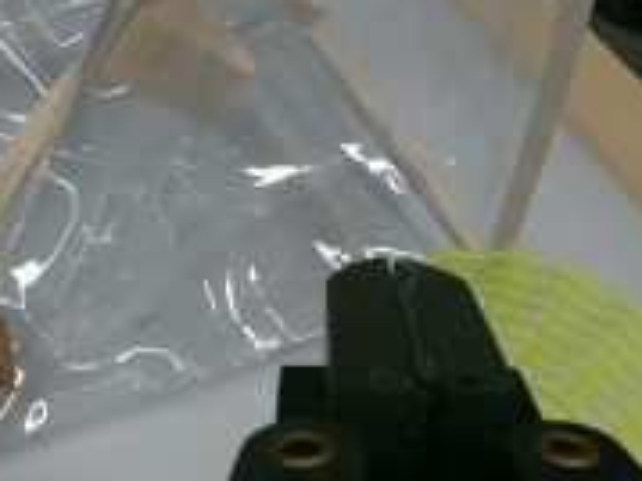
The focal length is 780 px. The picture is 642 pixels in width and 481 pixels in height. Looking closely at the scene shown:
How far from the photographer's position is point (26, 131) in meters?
0.266

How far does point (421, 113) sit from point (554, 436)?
36.1cm

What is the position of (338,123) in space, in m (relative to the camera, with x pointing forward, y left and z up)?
(0.416, -0.010, 0.061)

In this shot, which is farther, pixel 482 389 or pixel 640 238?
pixel 640 238

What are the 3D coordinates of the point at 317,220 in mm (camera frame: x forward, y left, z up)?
(372, 2, 9)

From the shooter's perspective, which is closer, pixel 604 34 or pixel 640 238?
pixel 640 238

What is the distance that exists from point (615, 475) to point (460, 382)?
1.8 cm

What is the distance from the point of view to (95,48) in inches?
10.18

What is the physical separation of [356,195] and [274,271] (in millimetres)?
65

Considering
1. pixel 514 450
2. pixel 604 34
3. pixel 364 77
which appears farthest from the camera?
pixel 604 34

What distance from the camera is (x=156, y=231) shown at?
352 millimetres

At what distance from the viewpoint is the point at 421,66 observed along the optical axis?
1.467 feet

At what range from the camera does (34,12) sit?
0.360 m

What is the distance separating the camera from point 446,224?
1.238 ft

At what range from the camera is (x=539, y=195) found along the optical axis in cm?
39.9

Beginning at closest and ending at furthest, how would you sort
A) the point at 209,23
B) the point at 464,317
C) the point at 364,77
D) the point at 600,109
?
1. the point at 464,317
2. the point at 209,23
3. the point at 364,77
4. the point at 600,109

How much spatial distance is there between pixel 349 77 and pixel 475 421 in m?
0.368

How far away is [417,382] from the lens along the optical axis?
82 millimetres

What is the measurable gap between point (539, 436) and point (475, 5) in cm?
45.4

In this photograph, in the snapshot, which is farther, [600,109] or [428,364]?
[600,109]

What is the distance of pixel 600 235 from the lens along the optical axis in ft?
1.278

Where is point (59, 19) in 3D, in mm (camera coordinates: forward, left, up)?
(367, 121, 102)

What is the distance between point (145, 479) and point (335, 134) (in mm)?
203
